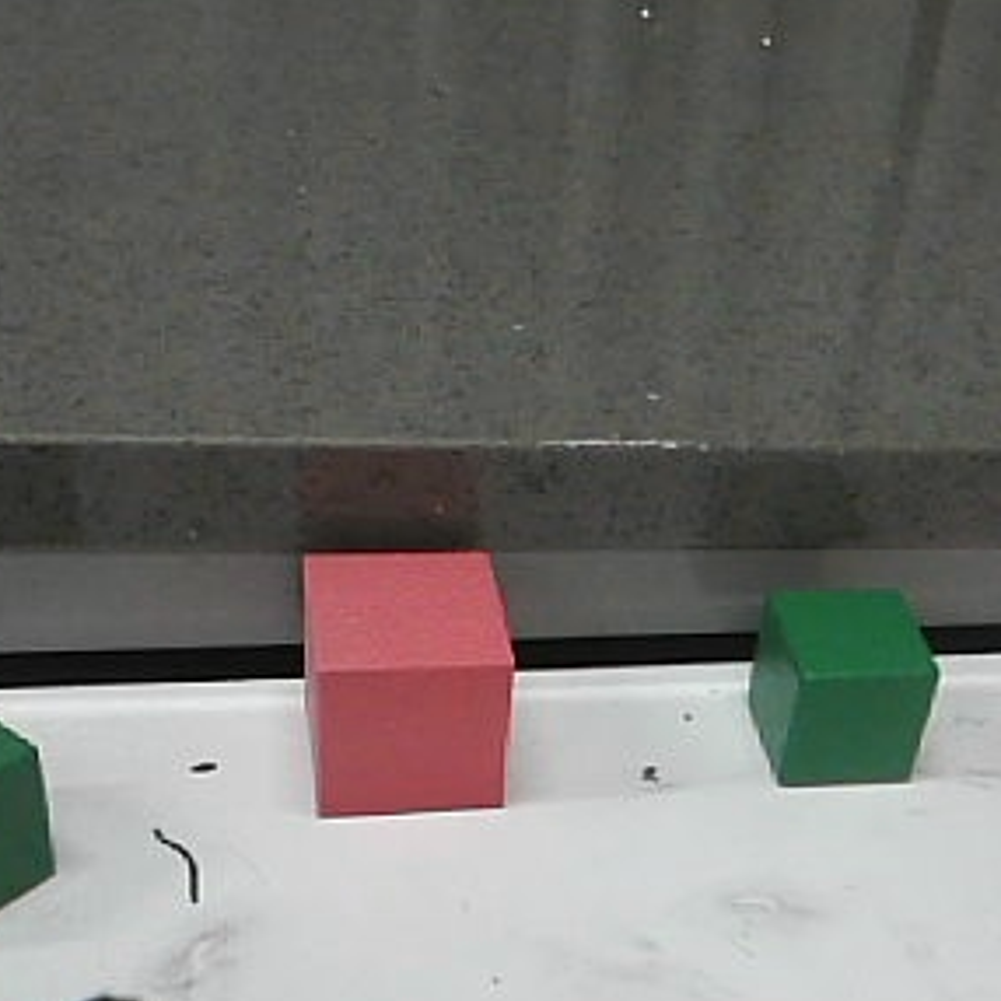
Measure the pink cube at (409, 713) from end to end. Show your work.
Physical size ~ 8.2 cm
Edge pixels: (409, 554), (409, 810)
Size in pixels = 810 - 554 = 256 px
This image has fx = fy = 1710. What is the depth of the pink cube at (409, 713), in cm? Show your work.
Depth = focal length * physical size / size in pixels = 1710 * 8.2 / 256 = 54.8 cm
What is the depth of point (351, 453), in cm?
54.2
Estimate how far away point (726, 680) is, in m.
0.627
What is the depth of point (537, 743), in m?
0.588
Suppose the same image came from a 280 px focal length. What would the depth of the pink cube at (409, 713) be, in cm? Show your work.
Depth = focal length * physical size / size in pixels = 280 * 8.2 / 256 = 9.0 cm
